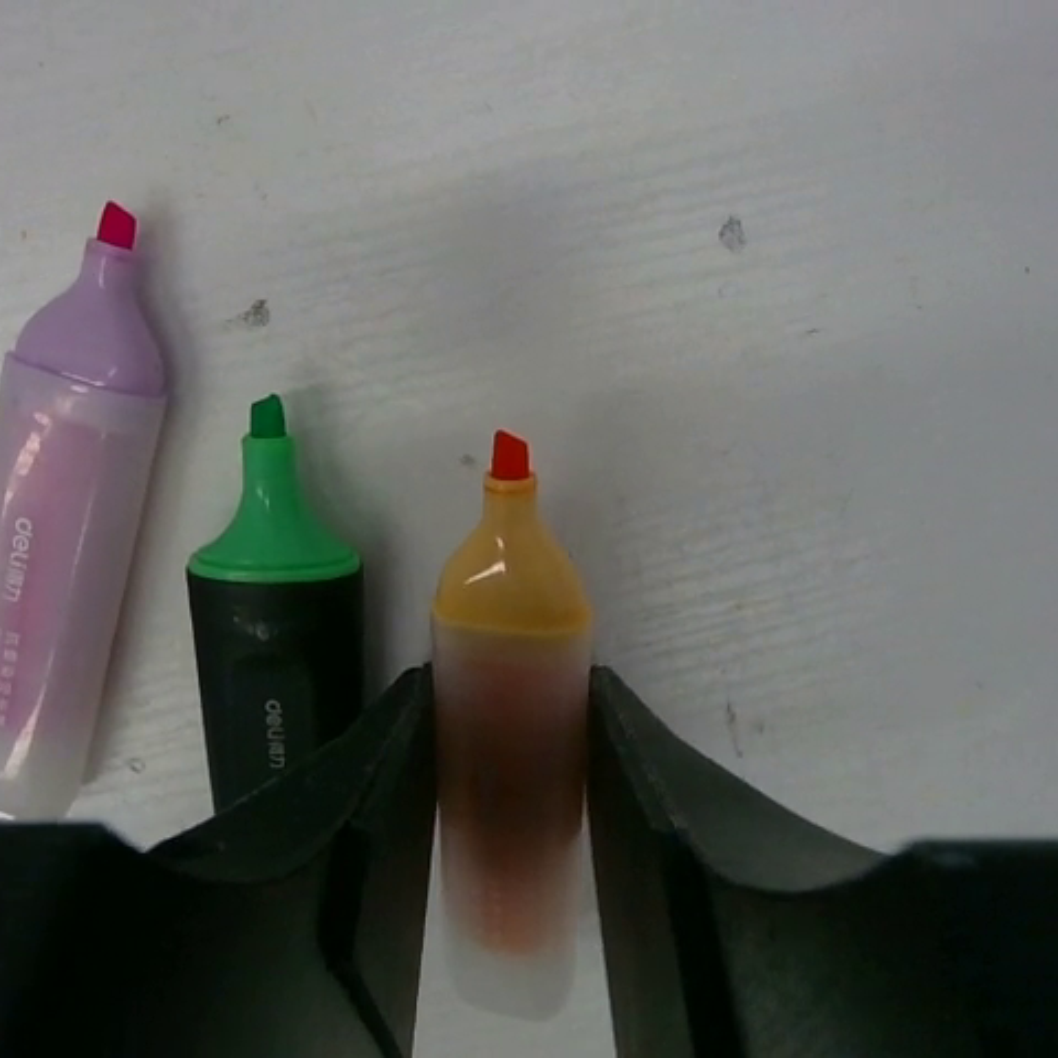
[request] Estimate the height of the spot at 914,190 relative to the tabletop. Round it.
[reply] 0 cm.
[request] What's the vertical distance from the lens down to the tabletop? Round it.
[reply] 14 cm.
